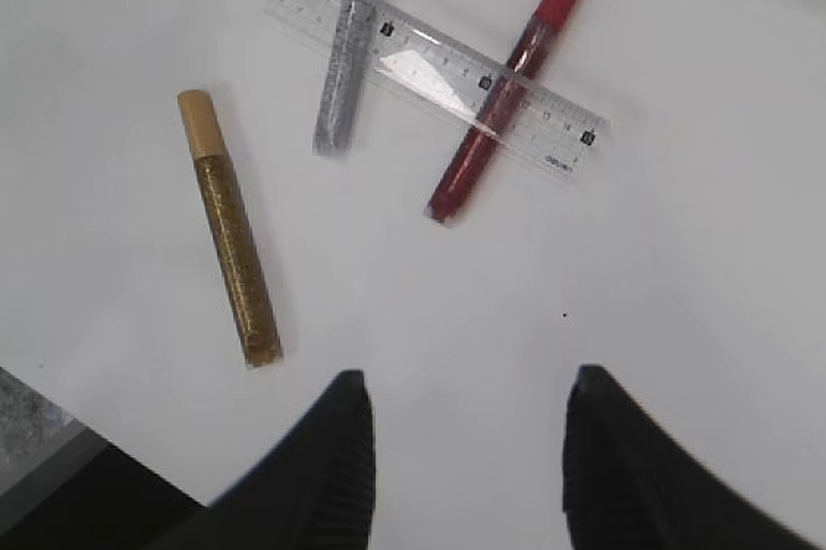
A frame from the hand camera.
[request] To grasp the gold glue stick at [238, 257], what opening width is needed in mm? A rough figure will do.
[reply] 16
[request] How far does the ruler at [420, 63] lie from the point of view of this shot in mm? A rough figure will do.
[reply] 314
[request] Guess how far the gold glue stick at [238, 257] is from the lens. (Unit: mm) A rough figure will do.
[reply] 324
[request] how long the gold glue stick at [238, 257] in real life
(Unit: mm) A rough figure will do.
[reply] 130
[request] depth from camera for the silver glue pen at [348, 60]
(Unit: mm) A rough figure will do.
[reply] 319
